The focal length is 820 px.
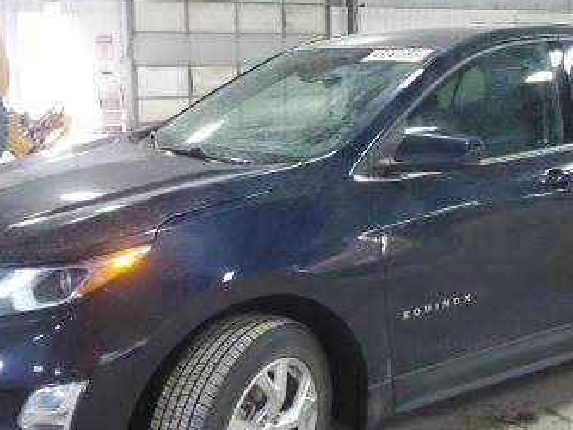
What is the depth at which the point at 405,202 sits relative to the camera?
252cm

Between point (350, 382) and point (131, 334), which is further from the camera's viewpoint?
point (350, 382)

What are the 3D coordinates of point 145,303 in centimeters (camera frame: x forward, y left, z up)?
(212, 35, -22)

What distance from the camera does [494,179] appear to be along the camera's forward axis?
2.70 meters

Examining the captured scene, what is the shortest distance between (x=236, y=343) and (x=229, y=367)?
69mm

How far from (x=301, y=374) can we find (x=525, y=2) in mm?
18112

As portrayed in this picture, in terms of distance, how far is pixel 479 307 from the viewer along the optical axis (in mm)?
2700

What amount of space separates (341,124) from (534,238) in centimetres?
78

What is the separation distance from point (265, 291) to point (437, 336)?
2.19ft

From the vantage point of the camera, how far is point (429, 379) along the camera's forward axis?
2.64 metres

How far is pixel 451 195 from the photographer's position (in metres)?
2.60

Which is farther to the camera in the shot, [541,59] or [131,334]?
[541,59]

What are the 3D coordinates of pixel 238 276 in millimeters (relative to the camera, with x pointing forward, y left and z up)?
(2211, 126, -160)

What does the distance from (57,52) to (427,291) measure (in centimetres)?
1217

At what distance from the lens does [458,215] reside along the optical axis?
260 cm

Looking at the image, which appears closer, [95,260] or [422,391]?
[95,260]

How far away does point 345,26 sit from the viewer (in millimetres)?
16595

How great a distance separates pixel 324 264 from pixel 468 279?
570 millimetres

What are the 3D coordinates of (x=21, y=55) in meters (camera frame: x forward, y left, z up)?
(13.40, 4.23, 2.56)

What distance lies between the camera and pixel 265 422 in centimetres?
236

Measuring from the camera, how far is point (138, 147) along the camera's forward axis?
10.3 feet

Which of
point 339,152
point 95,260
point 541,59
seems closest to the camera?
point 95,260

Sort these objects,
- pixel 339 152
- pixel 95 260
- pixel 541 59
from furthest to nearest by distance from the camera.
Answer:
pixel 541 59 > pixel 339 152 > pixel 95 260
